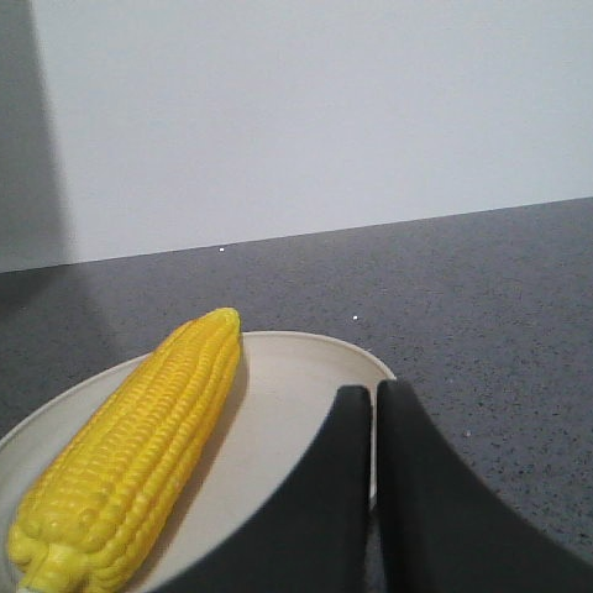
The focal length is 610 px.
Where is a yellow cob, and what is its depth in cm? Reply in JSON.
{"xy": [89, 524], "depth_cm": 21.4}
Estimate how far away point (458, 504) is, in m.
0.070
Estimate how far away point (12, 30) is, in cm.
57.0
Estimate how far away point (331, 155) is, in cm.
61.8
